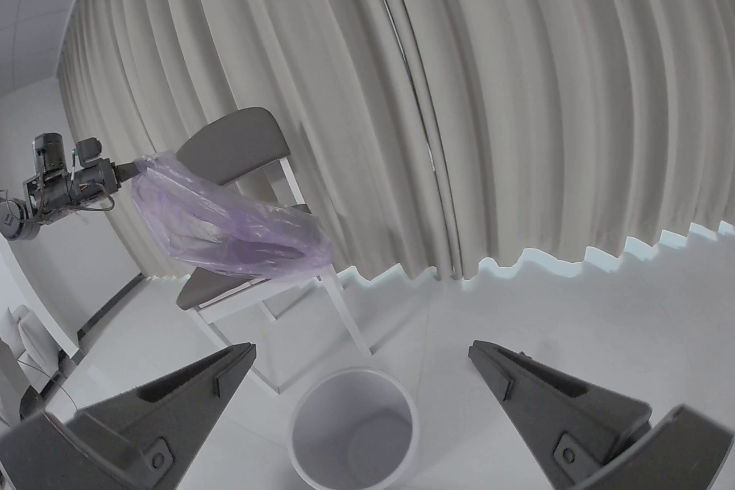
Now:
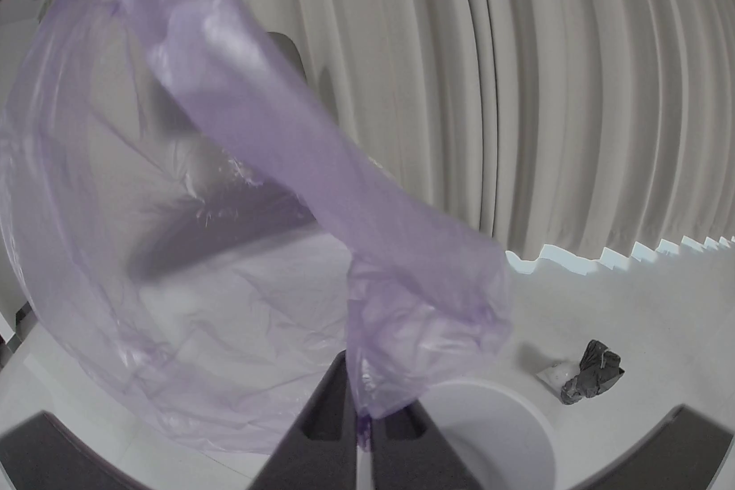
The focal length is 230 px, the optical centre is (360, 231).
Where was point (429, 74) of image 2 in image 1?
[380, 117]
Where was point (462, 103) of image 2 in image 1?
[410, 138]
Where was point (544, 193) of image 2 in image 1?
[508, 204]
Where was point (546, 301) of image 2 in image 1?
[516, 305]
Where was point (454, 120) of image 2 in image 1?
[410, 151]
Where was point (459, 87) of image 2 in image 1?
[406, 124]
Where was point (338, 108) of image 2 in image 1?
[316, 156]
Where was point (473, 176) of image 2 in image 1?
[431, 199]
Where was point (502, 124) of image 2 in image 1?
[448, 151]
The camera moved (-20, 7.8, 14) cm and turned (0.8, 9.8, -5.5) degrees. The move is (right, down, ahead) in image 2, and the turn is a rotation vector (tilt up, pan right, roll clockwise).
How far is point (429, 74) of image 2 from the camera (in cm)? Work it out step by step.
Match in image 1: (380, 117)
Lens distortion: too large to triangulate
Depth by eye: about 51.6 cm
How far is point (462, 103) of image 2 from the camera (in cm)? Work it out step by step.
Match in image 1: (410, 138)
Lens distortion: too large to triangulate
Depth by eye: about 51.3 cm
